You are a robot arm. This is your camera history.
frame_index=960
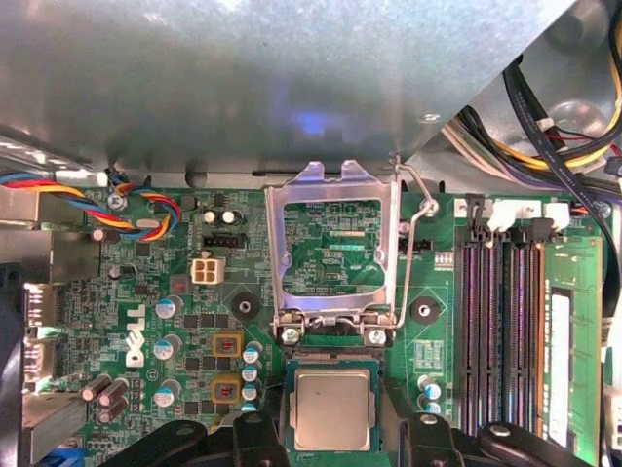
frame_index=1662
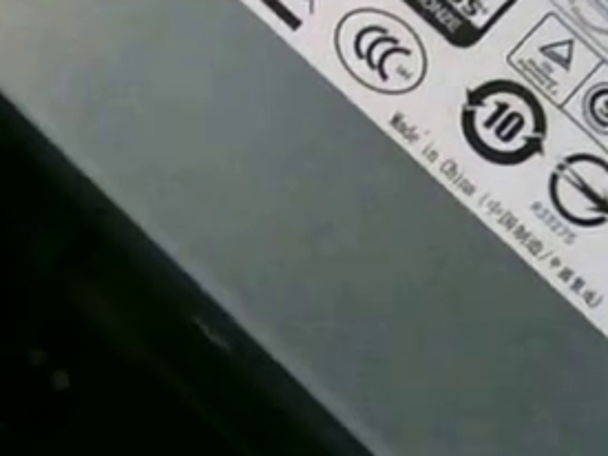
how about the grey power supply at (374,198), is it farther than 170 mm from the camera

No.

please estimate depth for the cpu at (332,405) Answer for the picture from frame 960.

About 150 mm.

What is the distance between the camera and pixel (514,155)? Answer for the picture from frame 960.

About 155 mm.

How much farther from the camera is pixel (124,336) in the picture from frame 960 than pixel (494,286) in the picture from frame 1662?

94 mm.

